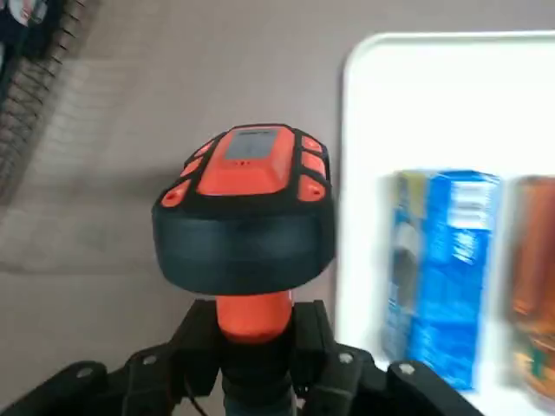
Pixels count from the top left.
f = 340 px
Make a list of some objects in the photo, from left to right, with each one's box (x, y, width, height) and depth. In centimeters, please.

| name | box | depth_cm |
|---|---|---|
| black wire mesh basket | [0, 0, 95, 200] | 26.0 |
| white tray | [336, 32, 219, 383] | 27.8 |

